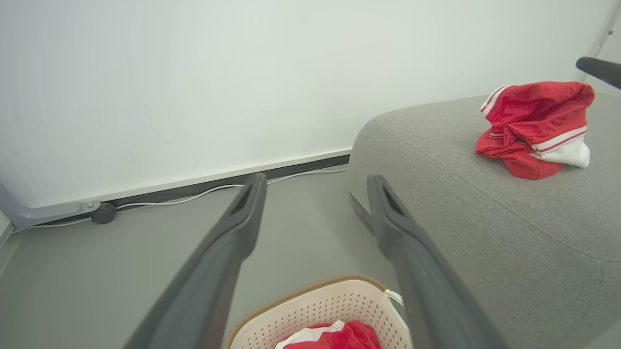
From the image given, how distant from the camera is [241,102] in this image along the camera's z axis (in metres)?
0.708

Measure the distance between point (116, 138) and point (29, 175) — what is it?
22.5 cm

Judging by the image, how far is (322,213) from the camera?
777 millimetres

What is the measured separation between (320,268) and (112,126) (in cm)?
62.7

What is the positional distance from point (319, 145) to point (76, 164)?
702 millimetres

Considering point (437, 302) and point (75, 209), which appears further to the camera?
point (75, 209)

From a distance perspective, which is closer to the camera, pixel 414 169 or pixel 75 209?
pixel 414 169

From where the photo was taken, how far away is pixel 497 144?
0.413 metres

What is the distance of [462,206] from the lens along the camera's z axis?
41.3cm

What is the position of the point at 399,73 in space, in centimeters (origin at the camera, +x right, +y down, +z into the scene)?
(31.1, -35.4, 87.4)

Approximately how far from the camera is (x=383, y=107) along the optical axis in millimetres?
935

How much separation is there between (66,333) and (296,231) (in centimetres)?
53.3

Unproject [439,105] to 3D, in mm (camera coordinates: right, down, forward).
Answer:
(328, -175, 632)

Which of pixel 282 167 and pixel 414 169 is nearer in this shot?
pixel 414 169

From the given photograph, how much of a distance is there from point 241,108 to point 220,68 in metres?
0.122

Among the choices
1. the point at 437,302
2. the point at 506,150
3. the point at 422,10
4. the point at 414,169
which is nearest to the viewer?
the point at 437,302

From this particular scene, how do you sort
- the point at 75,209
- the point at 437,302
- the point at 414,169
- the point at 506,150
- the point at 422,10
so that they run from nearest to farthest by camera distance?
the point at 437,302, the point at 506,150, the point at 414,169, the point at 75,209, the point at 422,10

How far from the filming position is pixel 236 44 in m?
0.621

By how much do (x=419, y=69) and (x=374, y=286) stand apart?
785 millimetres

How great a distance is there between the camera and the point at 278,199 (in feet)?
2.677

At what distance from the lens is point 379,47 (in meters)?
0.784

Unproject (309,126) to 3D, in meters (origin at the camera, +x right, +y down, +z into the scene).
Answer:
(-0.001, -0.164, 0.851)

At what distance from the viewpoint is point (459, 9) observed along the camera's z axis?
811 millimetres
